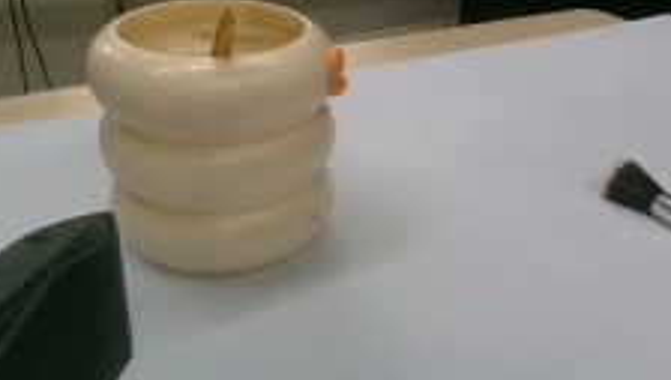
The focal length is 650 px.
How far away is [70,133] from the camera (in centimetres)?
40.0

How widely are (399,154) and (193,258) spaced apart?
0.158 metres

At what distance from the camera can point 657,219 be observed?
337mm

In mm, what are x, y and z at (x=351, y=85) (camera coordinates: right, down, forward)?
(13, -77, 478)

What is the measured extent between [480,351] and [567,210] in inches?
4.80

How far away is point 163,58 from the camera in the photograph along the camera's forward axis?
246mm

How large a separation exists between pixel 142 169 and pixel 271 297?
7.6 centimetres

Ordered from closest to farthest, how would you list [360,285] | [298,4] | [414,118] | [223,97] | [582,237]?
[223,97] → [360,285] → [582,237] → [414,118] → [298,4]

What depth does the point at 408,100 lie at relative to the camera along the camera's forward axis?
46.1 centimetres

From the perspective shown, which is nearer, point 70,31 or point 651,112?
point 651,112

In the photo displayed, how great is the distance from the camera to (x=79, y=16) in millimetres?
1445

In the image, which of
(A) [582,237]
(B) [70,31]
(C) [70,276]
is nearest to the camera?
(C) [70,276]

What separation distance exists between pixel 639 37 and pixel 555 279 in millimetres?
401

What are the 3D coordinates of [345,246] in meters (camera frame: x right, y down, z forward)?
(0.005, 0.027, 0.313)

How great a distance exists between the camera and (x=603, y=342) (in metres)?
0.261

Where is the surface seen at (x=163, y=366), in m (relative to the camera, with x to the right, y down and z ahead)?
(-0.065, 0.067, 0.248)

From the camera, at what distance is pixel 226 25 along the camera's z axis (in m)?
0.235

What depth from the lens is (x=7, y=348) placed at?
6.4 centimetres

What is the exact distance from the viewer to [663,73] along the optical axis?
0.519 metres

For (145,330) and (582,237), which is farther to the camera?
(582,237)

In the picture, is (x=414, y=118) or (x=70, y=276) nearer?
(x=70, y=276)

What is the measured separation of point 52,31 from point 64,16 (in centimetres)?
4.1

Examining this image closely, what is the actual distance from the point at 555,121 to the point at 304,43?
239 millimetres
